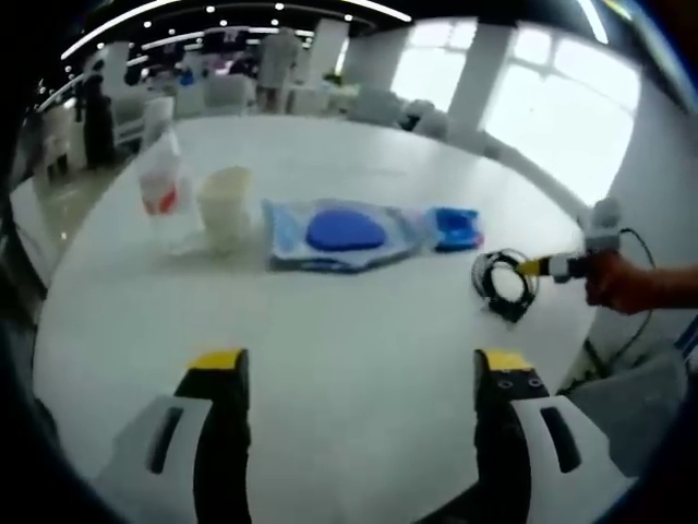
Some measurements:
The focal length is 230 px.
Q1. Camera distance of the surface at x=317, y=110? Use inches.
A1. 97.3 in

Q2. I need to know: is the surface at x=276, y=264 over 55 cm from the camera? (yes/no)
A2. no

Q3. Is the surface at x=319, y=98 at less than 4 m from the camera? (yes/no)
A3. yes

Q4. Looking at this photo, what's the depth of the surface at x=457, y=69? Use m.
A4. 2.222 m

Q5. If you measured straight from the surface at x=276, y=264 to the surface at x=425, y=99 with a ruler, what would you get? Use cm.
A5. 304.6 cm

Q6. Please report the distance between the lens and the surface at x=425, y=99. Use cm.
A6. 235.5 cm

